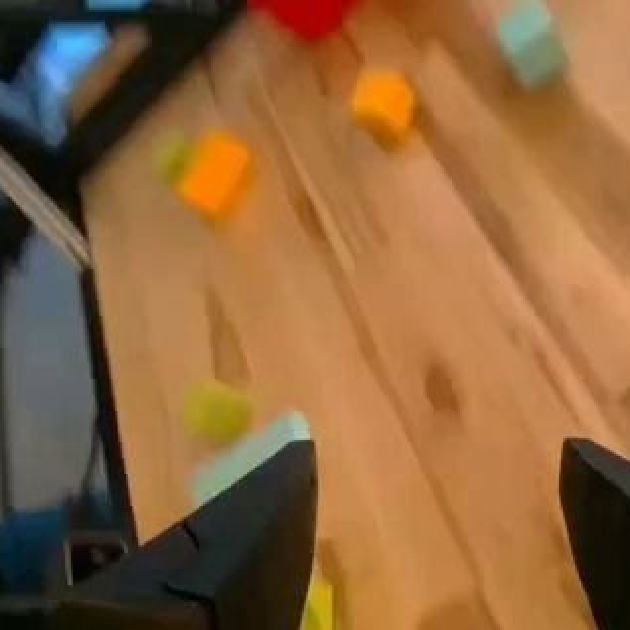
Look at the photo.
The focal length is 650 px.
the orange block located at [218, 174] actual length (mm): 63
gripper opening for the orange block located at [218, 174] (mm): 43
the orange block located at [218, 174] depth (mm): 507
